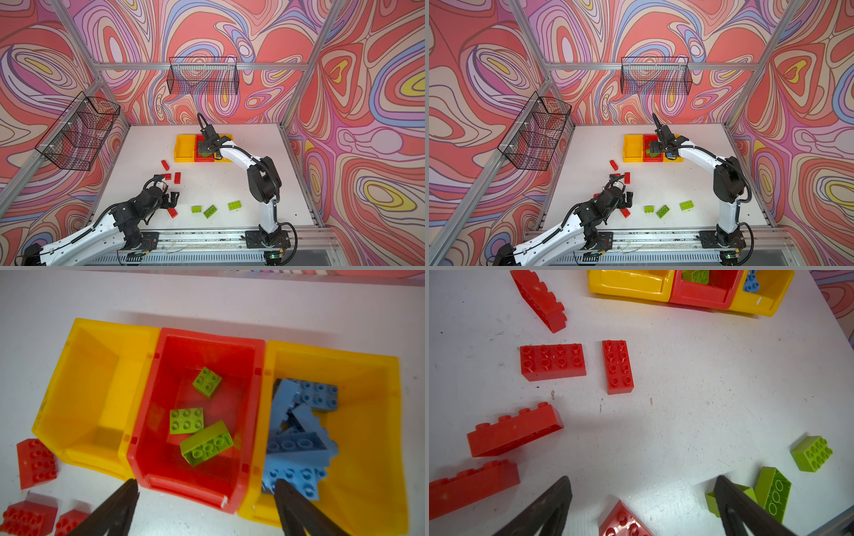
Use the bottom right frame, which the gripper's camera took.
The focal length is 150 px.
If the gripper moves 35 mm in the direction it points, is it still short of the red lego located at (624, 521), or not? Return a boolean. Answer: False
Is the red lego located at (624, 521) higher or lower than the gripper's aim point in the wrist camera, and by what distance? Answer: 76 mm down.
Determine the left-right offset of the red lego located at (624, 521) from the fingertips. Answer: 17 mm left.
